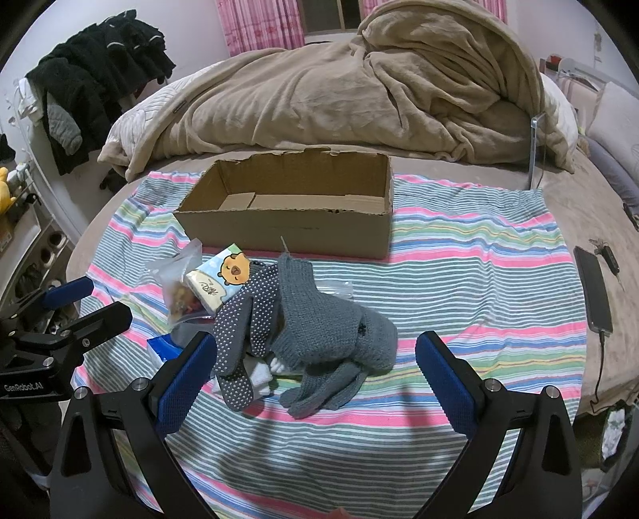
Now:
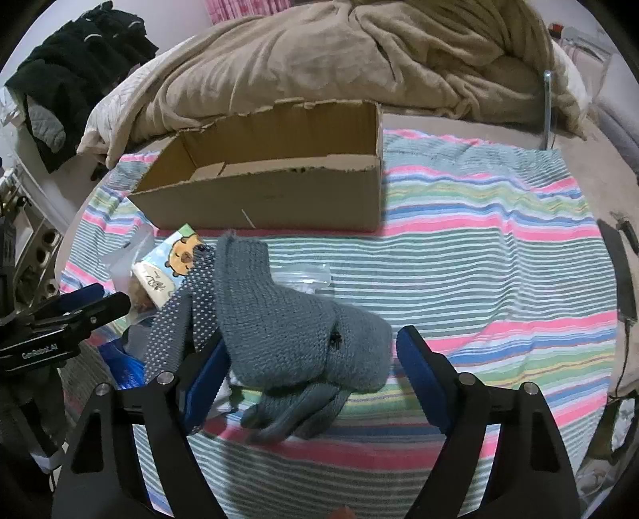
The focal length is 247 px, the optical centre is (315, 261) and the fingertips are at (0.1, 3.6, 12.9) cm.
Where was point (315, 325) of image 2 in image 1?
[350, 318]
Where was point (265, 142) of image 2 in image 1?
[293, 179]
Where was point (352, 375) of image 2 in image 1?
[372, 356]
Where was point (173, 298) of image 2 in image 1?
[237, 300]
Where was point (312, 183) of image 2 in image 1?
[341, 221]
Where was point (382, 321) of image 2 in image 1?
[391, 322]
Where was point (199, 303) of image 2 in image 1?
[259, 304]
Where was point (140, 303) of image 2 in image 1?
[186, 306]
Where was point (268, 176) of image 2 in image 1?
[310, 213]
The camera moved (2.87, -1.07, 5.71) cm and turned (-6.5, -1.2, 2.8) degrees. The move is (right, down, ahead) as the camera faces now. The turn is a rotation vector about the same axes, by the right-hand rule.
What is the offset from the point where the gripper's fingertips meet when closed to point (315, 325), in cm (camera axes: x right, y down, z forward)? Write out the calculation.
In image 1: (350, 318)
Lens distortion: small
Without the rotation = (350, 318) rotated by (6.5, 1.2, -2.8) degrees = (357, 287)
Disparity in x = 357 - 315 = 42 px
Pixels from centre = 357 - 315 = 42 px
Depth = (focal length * move right - pixels from centre * move ahead) / disparity = (247 * 2.87 - 42 * 5.71) / 42 = (708.89 - 239.82) / 42 = 469.07 / 42 = 11.2 cm
Right of the camera = (x - centre x) * depth / focal length = (315 - 315) * 11.2 / 247 = 0.0 cm
Down from the camera = (y - centre y) * depth / focal length = (325 - 261) * 11.2 / 247 = 2.9 cm
Offset = (right, down, depth) - fingertips = (0.0, 2.9, 11.2) - (0.1, 3.6, 12.9) = (-0.1, -0.7, -1.7) cm
Between the fingers? maybe
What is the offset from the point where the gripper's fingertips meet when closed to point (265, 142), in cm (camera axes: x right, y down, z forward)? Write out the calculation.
In image 1: (293, 179)
Lens distortion: too large to triangulate
Estimated depth ≈ 26.2 cm
Right of the camera ≈ -5.9 cm
Down from the camera ≈ -14.1 cm
Offset = (right, down, depth) - fingertips = (-5.9, -14.1, 26.2) - (0.1, 3.6, 12.9) = (-6.0, -17.7, 13.3) cm
Between the fingers? no
